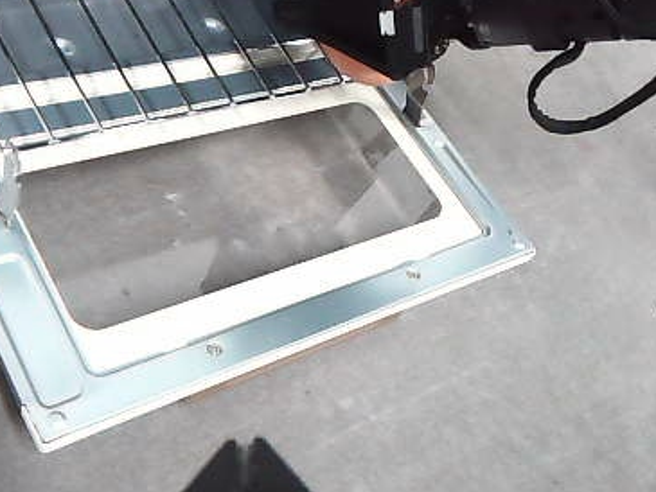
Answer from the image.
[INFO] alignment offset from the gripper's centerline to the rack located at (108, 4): 81 millimetres to the left, 47 millimetres up
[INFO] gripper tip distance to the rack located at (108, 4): 399 millimetres
